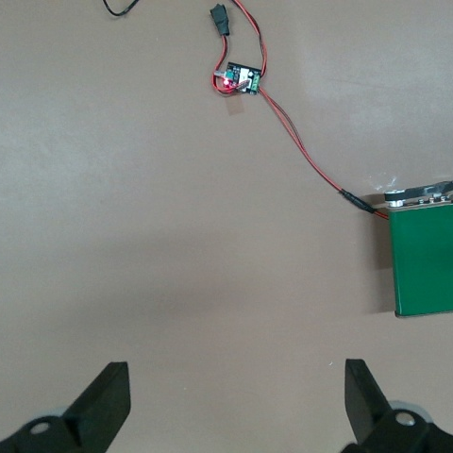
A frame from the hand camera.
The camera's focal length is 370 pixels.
What's the left/right, up/down, in/out move that gets the jaws onto the small circuit board at (237, 73)? 0.026 metres to the left, 0.252 metres up and 0.371 metres forward, relative to the hand.
